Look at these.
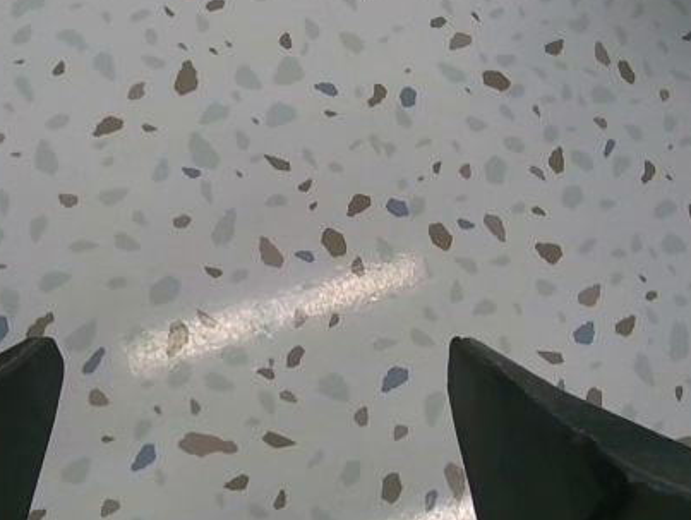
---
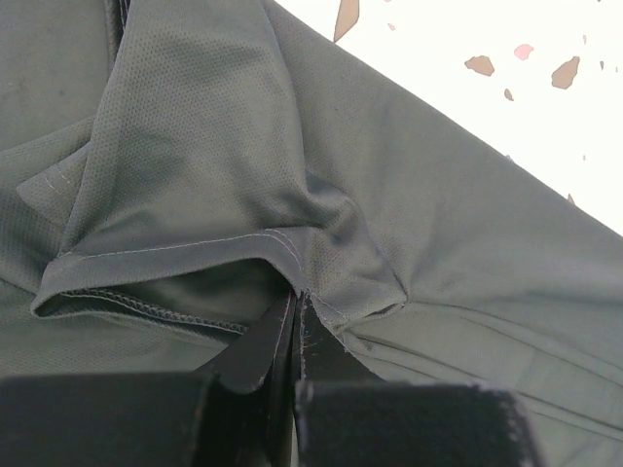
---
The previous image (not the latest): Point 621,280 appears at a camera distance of 46.5 cm.
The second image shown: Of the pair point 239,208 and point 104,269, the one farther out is point 239,208.
